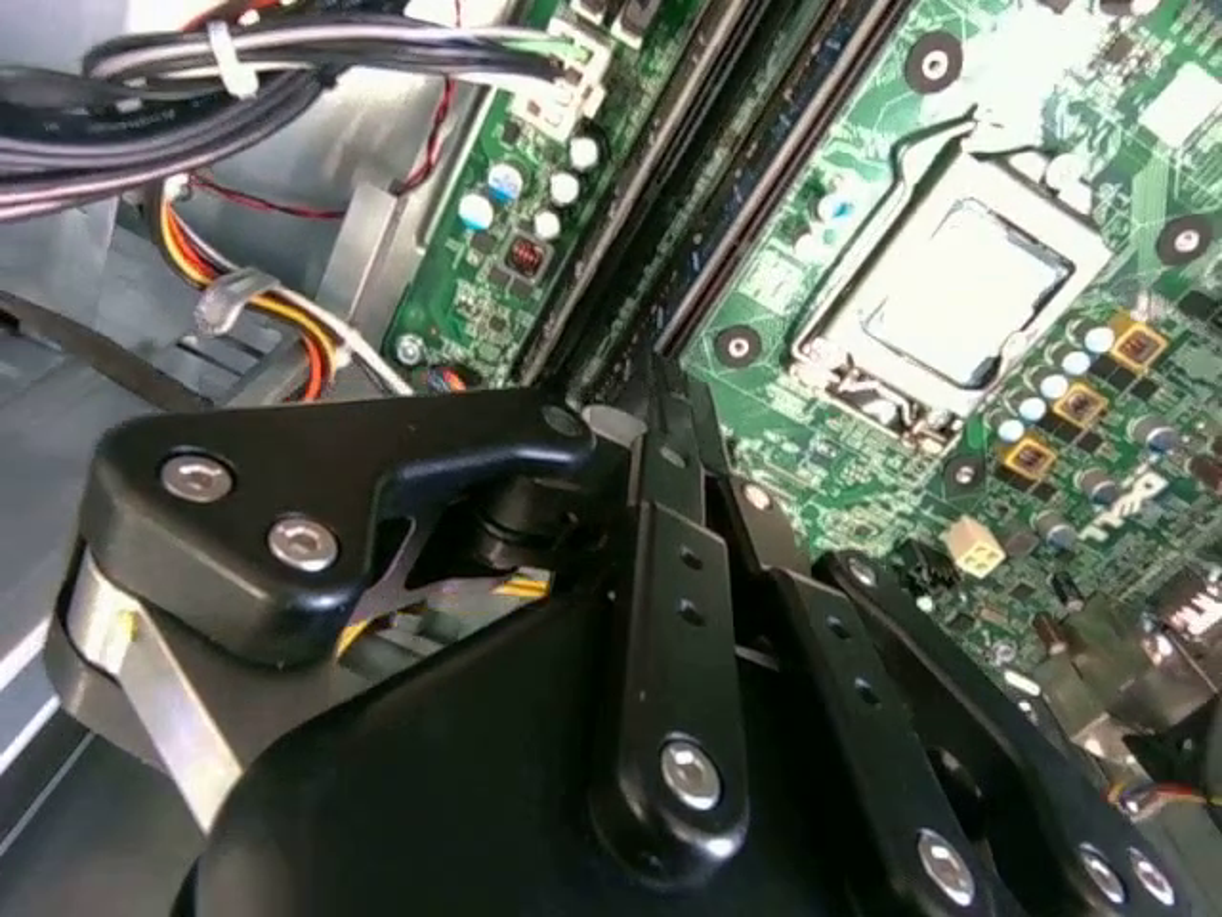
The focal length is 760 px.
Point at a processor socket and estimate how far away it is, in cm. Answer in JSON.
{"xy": [936, 300], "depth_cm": 18.1}
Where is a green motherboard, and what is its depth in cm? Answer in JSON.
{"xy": [957, 352], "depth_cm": 18.7}
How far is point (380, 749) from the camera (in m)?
0.06
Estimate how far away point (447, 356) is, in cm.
20.0
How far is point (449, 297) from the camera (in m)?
0.19
